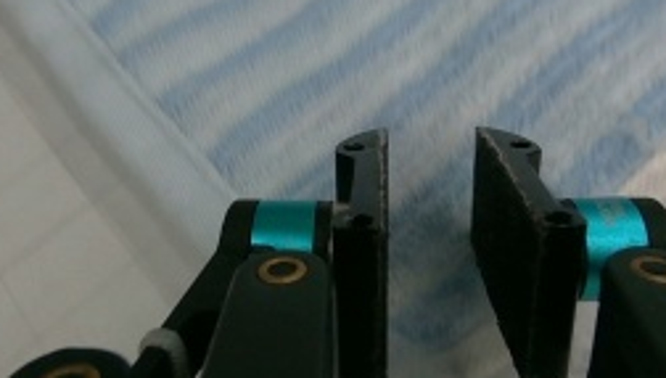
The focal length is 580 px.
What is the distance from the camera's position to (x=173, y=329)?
6.9cm

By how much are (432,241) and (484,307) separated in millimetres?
16

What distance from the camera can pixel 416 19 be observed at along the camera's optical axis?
0.14 metres

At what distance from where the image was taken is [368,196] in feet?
0.26

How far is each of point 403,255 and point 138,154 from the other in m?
0.07

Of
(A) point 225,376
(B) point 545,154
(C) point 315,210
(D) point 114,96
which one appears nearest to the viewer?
(A) point 225,376

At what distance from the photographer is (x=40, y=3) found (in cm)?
16.7

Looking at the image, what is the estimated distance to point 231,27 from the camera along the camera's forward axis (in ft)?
0.50

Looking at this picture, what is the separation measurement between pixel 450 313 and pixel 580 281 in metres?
0.03

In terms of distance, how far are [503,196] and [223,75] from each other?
8.7cm

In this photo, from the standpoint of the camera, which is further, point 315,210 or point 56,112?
point 56,112

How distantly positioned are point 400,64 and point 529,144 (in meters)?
0.06

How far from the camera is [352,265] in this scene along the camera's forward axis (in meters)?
0.07

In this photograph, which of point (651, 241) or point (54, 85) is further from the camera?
point (54, 85)

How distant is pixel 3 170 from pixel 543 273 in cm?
12.8

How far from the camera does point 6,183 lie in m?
0.14

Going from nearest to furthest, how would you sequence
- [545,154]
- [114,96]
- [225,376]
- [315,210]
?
[225,376] → [315,210] → [545,154] → [114,96]

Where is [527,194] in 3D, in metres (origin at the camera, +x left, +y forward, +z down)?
(-0.025, 0.073, 0.001)

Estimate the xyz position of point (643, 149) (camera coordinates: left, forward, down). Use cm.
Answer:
(-6.7, 11.8, -0.8)

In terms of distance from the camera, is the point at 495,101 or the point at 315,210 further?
the point at 495,101

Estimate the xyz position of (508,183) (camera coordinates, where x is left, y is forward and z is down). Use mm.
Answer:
(-25, 79, -1)

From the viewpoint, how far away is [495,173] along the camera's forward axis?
0.09 meters

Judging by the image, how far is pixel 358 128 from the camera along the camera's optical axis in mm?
131
